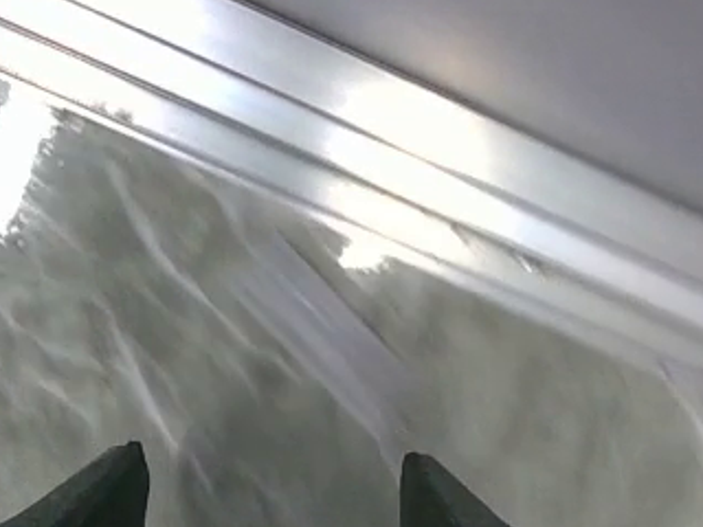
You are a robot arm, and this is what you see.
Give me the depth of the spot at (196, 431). 0.174 m
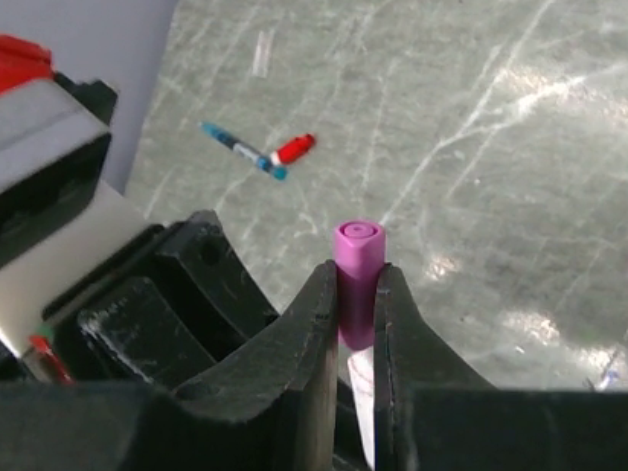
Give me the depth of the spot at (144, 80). 0.654 m
